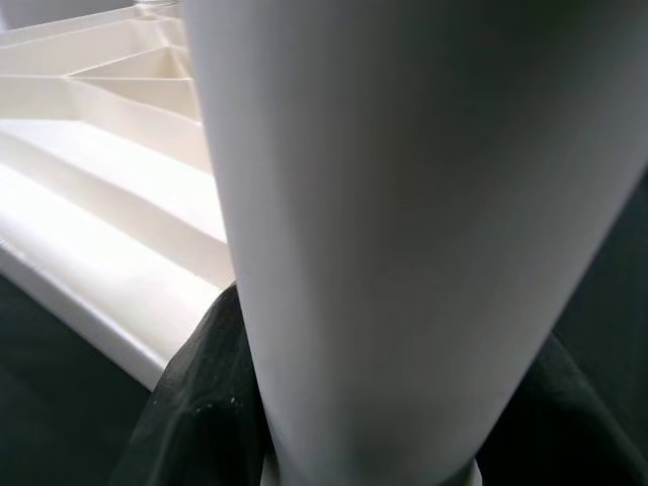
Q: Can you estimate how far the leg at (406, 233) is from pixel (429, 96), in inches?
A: approx. 0.6 inches
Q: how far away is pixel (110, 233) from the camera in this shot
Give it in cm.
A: approx. 20.0 centimetres
